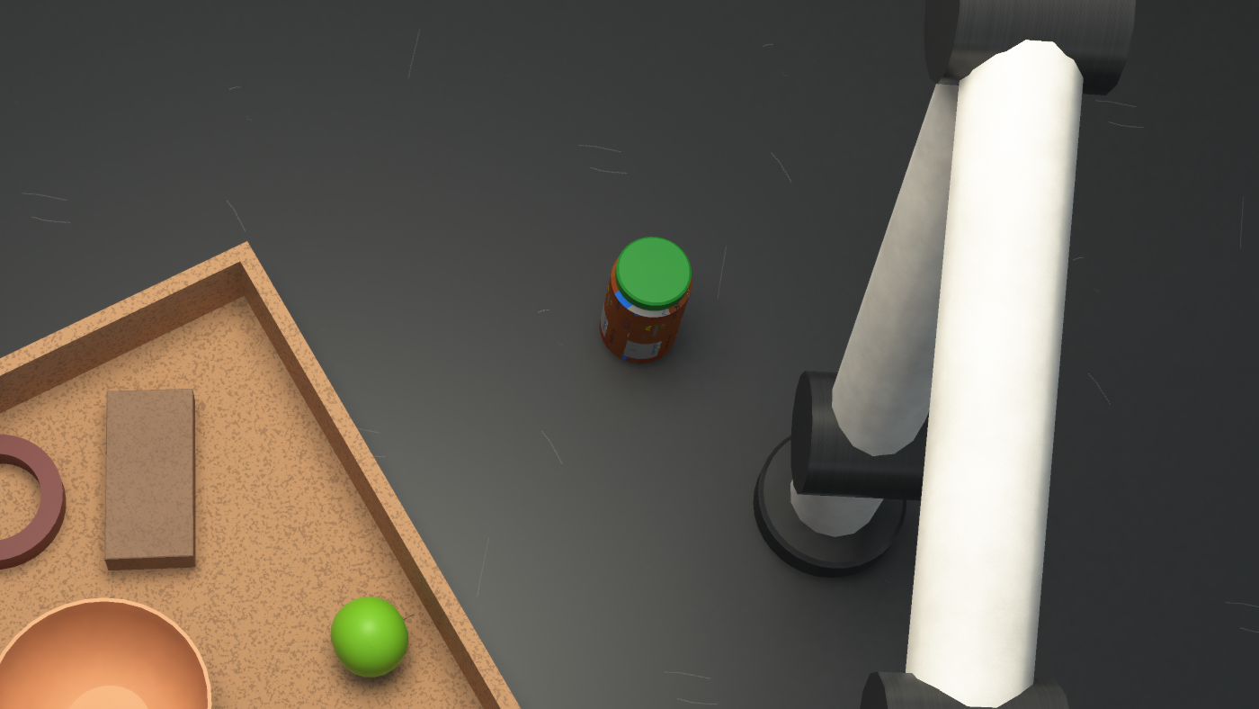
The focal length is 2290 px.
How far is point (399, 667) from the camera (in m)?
1.898
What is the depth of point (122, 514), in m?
1.890
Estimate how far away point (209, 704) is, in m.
1.792
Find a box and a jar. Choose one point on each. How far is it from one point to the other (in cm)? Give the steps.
Box: pixel (150, 480), depth ~ 190.4 cm
Jar: pixel (646, 300), depth ~ 191.4 cm
Offset in the image plane ~ 43.9 cm
Depth offset = 191.4 - 190.4 = 1.0 cm
Straight-line distance = sqrt(offset in the image plane**2 + depth offset**2) = sqrt(43.9**2 + 1.0**2) = 43.9 cm
